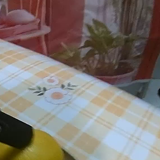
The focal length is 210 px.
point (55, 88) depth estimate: 12.4 inches.
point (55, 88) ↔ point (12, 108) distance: 3.0 inches.
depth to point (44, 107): 10.9 inches.
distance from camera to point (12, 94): 11.5 inches.
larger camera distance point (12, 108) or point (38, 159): Point (12, 108).
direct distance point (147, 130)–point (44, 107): 5.6 inches.
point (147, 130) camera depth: 10.5 inches.
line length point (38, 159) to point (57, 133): 4.2 inches.
